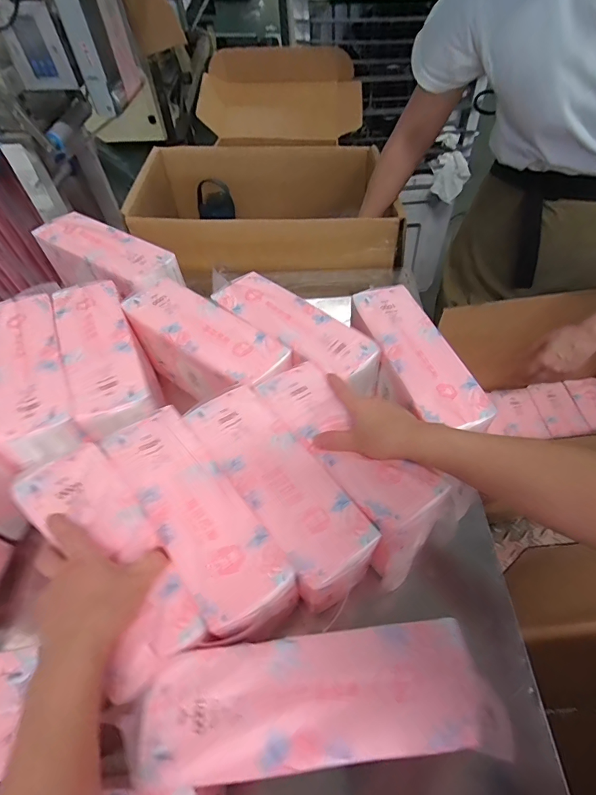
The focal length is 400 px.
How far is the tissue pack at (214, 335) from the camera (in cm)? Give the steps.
Edge pixels: (123, 301), (256, 382)
Physical size ~ 22.9 cm
Size in pixels = sqrt((256 - 123)**2 + (382 - 301)**2) = 156 px
Distance from the camera = focal length * physical size / size in pixels = 400 * 22.9 / 156 = 58.7 cm
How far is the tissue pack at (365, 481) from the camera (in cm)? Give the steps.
Edge pixels: (270, 377), (403, 581)
Physical size ~ 28.7 cm
Size in pixels = sqrt((403 - 270)**2 + (581 - 377)**2) = 244 px
Distance from the camera = focal length * physical size / size in pixels = 400 * 28.7 / 244 = 47.0 cm
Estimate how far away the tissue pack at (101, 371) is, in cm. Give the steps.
Edge pixels: (63, 288), (126, 426)
Physical size ~ 21.7 cm
Size in pixels = sqrt((126 - 63)**2 + (426 - 288)**2) = 152 px
Distance from the camera = focal length * physical size / size in pixels = 400 * 21.7 / 152 = 57.1 cm
